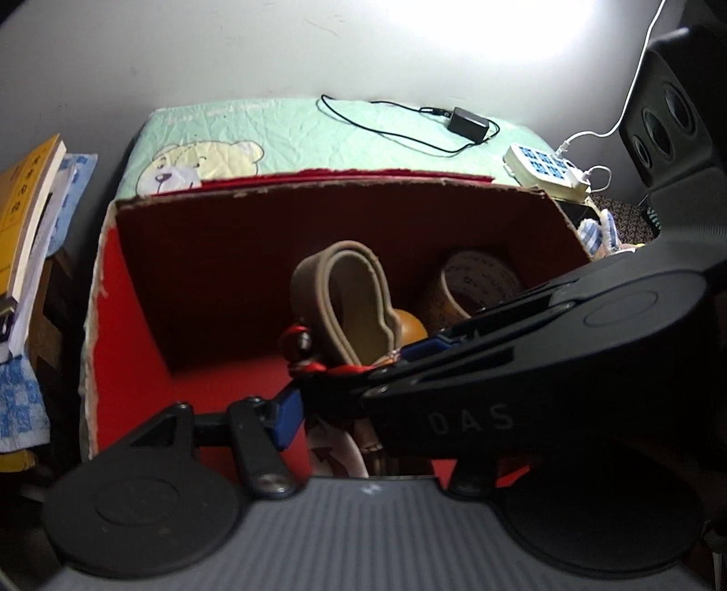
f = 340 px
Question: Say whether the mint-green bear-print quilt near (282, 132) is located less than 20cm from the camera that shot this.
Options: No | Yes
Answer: No

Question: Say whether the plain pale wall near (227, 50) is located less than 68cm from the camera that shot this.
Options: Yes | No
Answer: Yes

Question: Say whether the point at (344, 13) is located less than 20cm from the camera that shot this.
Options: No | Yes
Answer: No

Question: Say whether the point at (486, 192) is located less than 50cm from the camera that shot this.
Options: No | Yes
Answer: Yes

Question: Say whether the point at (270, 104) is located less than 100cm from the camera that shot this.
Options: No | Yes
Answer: Yes

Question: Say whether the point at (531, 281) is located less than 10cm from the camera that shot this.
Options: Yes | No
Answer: No

